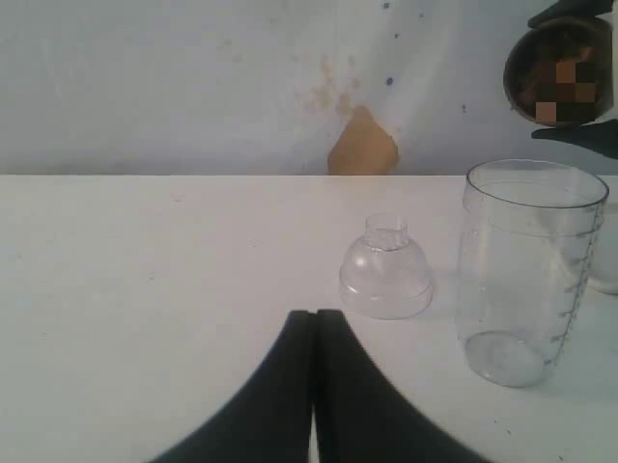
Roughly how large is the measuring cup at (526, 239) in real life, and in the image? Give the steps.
Physical span ~ 13.6 cm
Edges: (500, 384), (541, 161)
Apparent span = sqrt((541 - 500)**2 + (384 - 161)**2) = 227 px
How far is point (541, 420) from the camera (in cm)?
26.9
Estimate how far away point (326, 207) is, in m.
0.522
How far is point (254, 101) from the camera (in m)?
0.587
